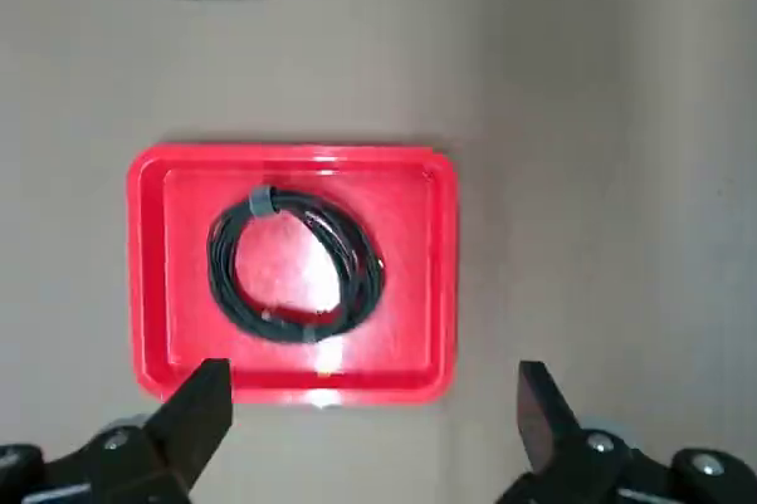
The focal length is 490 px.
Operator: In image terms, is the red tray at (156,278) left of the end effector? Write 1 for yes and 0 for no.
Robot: 1
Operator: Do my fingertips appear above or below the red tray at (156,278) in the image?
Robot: The fingertips appear below the red tray at (156,278) in the image.
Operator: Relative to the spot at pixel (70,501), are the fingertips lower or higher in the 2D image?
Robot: In the 2D image, the fingertips appear higher than the spot at pixel (70,501).
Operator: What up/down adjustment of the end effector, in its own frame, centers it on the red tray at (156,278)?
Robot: The up/down offset of the red tray at (156,278) from the tool axis, in gripper coordinates, is 69 millimetres down.
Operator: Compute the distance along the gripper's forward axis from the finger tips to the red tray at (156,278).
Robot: For the fingertips to be even with the red tray at (156,278), the arm must advance 353 millimetres.
